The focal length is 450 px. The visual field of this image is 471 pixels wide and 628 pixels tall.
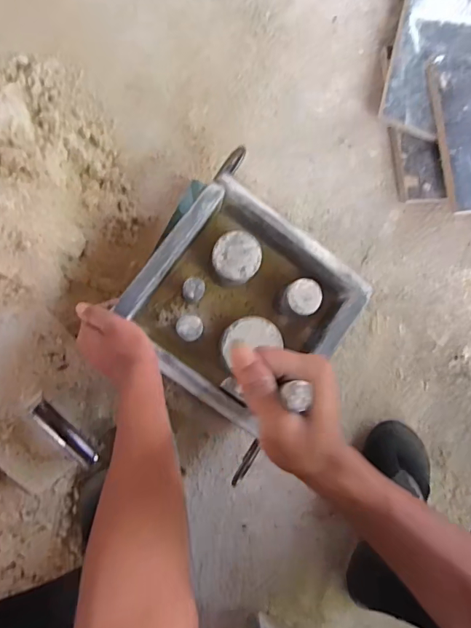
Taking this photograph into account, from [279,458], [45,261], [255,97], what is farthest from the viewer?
[255,97]

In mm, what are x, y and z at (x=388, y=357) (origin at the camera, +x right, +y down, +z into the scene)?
(238, 70, 697)

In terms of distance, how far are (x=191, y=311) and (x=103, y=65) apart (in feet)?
1.247

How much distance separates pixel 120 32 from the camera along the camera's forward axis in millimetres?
679

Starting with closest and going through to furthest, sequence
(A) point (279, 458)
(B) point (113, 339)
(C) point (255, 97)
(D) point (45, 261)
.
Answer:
(A) point (279, 458) → (B) point (113, 339) → (D) point (45, 261) → (C) point (255, 97)

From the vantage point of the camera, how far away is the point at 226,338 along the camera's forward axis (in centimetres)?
54.5

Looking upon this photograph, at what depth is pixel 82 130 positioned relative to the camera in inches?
25.13

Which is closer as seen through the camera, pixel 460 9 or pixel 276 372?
pixel 276 372

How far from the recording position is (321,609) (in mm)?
647

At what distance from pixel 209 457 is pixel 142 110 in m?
0.510

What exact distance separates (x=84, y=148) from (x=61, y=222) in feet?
0.393

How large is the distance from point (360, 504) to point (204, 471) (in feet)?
1.174

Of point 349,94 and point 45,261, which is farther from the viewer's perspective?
point 349,94

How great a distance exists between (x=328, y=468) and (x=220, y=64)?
61.5 cm

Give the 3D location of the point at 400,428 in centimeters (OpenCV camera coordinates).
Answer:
(24.9, 17.4, 66.7)

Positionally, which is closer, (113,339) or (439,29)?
(113,339)

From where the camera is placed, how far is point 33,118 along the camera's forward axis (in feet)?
2.007

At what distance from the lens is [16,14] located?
25.59 inches

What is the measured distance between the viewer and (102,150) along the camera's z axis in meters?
0.648

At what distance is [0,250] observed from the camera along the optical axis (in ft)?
1.712

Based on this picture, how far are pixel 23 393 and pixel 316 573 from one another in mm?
480

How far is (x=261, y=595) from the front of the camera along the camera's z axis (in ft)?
2.094

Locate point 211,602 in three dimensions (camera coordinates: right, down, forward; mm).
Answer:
(-34, 413, 631)
